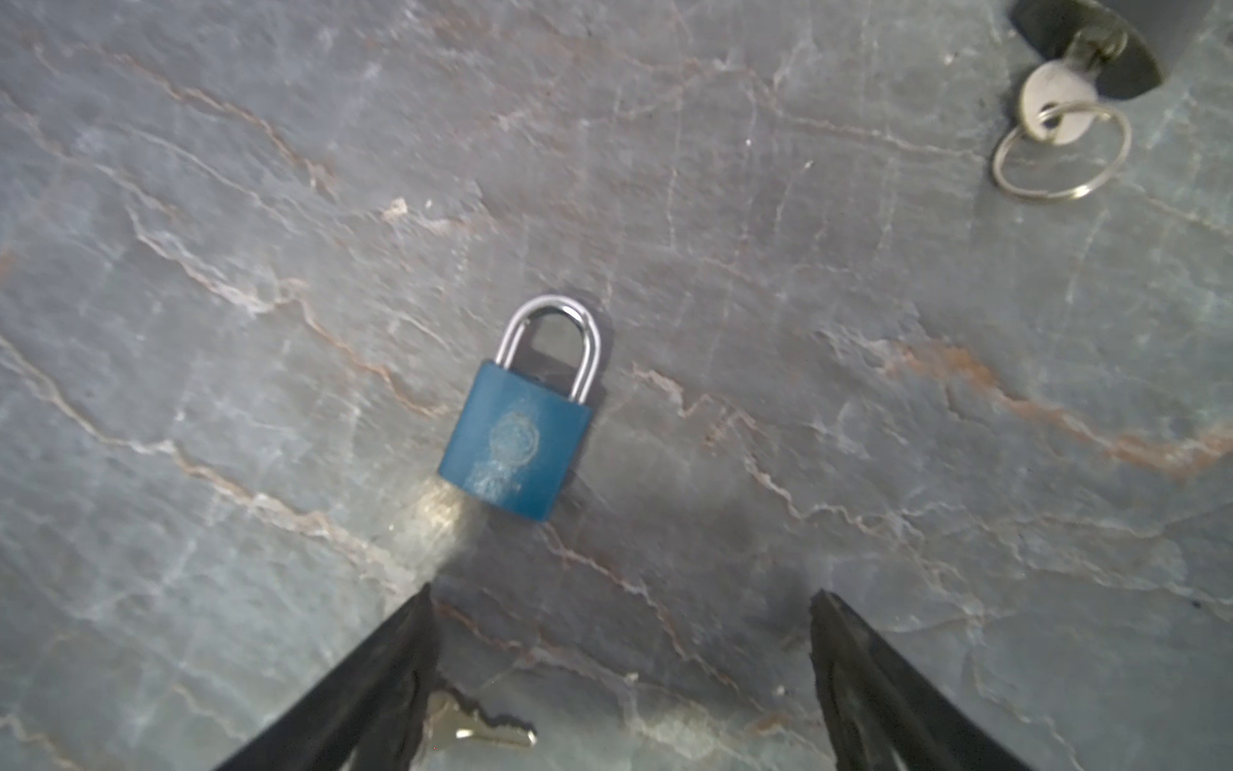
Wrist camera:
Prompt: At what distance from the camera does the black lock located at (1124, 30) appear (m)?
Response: Around 0.089 m.

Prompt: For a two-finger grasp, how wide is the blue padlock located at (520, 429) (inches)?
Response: Around 1.0 in.

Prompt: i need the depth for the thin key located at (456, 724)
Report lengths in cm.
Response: Around 9.8 cm.

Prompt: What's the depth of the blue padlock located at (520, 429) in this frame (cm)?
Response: Around 8.7 cm.

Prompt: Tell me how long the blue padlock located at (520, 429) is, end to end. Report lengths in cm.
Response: Around 4.3 cm.

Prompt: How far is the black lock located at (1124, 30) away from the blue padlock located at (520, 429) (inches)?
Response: Around 5.8 in.

